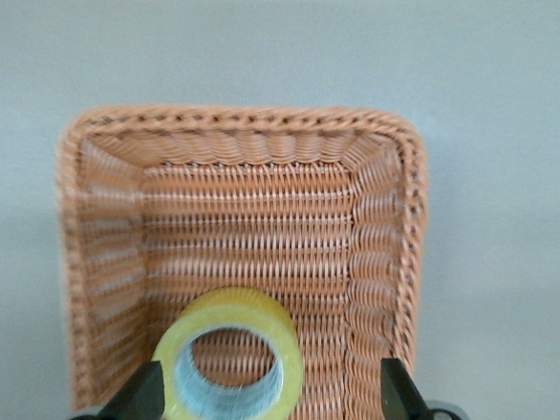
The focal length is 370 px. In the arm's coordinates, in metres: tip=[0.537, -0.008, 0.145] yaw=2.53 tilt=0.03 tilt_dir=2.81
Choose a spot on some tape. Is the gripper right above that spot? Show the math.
Tape: pixel (229, 367)
Going straight down, the gripper lands at: (277, 282)
Gap right in the picture: about -0.043 m
Gap up in the picture: about -0.076 m
Picture right, in the arm's axes = (cos(yaw), sin(yaw)) = (cos(2.53), sin(2.53)) = (-0.819, 0.574)
Picture up, in the arm's axes = (-sin(yaw), cos(yaw)) = (-0.574, -0.819)
Move = gap right * picture right + gap up * picture up = -0.043 * (-0.819, 0.574) + (-0.076) * (-0.574, -0.819) = (0.079, 0.038) m
New position = tip + move = (0.537, -0.008) + (0.079, 0.038) = (0.616, 0.030) m
Length of the move = sqrt(0.079^2 + 0.038^2) = 0.088 m
Lined up (within 0.02 m)? 0.088 >= 0.02, so no
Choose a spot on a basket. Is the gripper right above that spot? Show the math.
Basket: pixel (238, 119)
Going straight down, the gripper lands at: (277, 282)
Gap right in the picture: about -0.023 m
Gap up in the picture: about 0.125 m
Picture right, in the arm's axes = (cos(yaw), sin(yaw)) = (cos(2.53), sin(2.53)) = (-0.819, 0.574)
Picture up, in the arm's axes = (-sin(yaw), cos(yaw)) = (-0.574, -0.819)
Move = gap right * picture right + gap up * picture up = -0.023 * (-0.819, 0.574) + 0.125 * (-0.574, -0.819) = (-0.053, -0.116) m
New position = tip + move = (0.537, -0.008) + (-0.053, -0.116) = (0.484, -0.124) m
Length of the move = sqrt((-0.053)^2 + (-0.116)^2) = 0.128 m
Lined up (within 0.02 m)? 0.128 >= 0.02, so no
